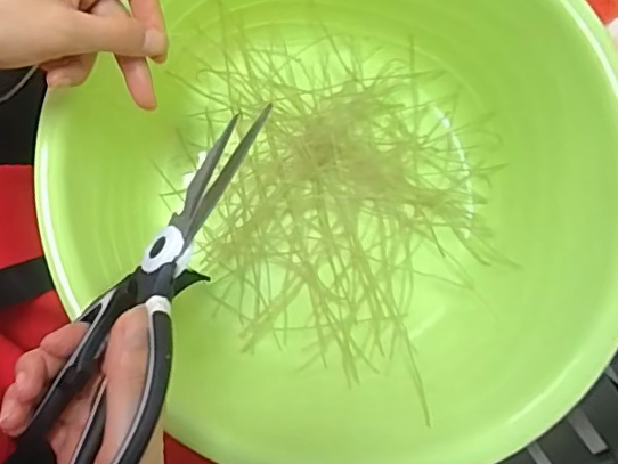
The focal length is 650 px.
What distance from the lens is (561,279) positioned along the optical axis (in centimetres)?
44.3

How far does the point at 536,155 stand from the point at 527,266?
0.077m

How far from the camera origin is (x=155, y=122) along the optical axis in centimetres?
46.3

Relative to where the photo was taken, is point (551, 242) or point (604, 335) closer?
point (604, 335)

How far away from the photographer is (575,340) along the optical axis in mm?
411

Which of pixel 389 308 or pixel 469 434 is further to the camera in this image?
pixel 389 308

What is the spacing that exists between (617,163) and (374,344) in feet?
0.653

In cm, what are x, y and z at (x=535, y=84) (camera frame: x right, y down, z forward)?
(15.1, -10.0, 45.6)

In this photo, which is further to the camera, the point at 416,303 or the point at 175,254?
the point at 416,303

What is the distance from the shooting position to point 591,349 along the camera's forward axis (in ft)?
1.324

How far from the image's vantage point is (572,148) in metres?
0.446

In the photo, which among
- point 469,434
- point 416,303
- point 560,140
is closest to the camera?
point 469,434

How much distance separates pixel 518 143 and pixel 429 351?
0.529 ft

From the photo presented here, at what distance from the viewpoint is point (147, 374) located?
24.0cm

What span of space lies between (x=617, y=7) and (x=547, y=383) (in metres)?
0.317

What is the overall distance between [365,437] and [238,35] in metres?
0.290

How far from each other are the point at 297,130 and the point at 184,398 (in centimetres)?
21.3

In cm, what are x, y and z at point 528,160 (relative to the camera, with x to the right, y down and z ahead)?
(15.3, -5.2, 48.0)

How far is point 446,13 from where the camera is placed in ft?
1.525

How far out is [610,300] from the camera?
411 millimetres

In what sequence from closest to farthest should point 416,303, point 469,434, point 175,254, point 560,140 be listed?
point 175,254 → point 469,434 → point 560,140 → point 416,303

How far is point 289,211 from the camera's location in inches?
19.19

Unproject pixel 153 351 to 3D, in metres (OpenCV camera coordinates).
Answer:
(-0.060, 0.046, 0.244)
